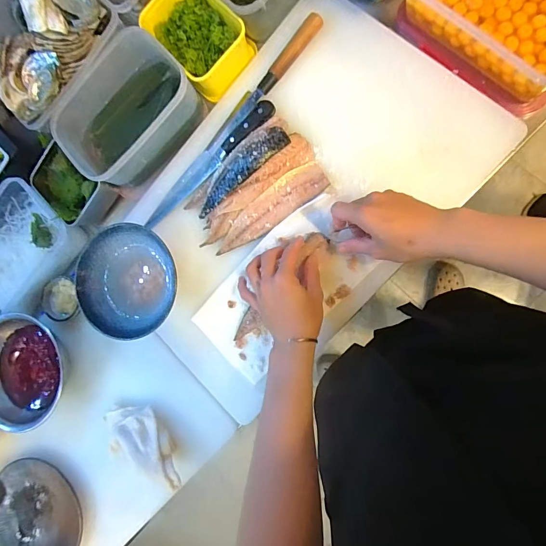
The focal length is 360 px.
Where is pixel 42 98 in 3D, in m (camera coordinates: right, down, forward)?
(-0.390, -0.294, 0.608)

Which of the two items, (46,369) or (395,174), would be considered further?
(46,369)

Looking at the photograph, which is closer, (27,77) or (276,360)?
(276,360)

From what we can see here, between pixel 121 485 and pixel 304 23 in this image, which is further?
pixel 121 485

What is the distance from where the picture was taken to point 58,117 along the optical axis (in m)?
0.575

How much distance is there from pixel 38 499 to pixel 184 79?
77.0 cm

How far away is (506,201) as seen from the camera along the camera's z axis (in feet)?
4.259

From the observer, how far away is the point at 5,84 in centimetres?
61.0

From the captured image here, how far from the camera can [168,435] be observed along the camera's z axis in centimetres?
58.2

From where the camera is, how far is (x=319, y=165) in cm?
54.8

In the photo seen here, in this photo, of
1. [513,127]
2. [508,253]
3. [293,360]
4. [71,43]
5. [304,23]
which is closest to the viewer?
[508,253]

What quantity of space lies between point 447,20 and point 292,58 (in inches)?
8.52

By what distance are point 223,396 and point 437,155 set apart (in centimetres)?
49.1

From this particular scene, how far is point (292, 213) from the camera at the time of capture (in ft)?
1.819

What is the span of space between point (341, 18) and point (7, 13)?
55.0 centimetres

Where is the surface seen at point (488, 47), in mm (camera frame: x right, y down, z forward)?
(278, -290, 463)

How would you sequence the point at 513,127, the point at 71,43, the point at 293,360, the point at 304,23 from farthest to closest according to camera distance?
the point at 71,43, the point at 304,23, the point at 513,127, the point at 293,360

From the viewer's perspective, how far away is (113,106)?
600 millimetres

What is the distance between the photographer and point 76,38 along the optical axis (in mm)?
604

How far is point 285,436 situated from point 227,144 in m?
0.433

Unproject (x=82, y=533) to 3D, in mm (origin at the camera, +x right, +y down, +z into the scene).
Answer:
(-348, 475, 655)

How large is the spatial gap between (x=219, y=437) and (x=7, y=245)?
0.518 meters

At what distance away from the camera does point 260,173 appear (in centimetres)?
53.3
